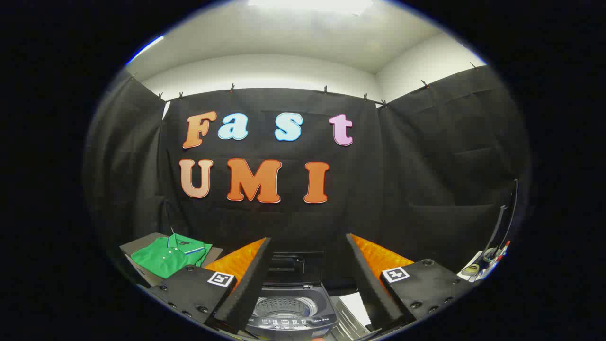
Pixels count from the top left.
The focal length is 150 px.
The photo places the spot at x=239, y=171 at a depth of 988 mm.
The estimated depth of the spot at x=262, y=120 from the camera is 1063 mm.
Comparing the spot at x=290, y=94 and the spot at x=415, y=159, the more distant object is the spot at x=290, y=94.
Measured from the camera, the spot at x=415, y=232 is 795 mm away.
The spot at x=298, y=126 has a depth from the camera of 1096 mm.
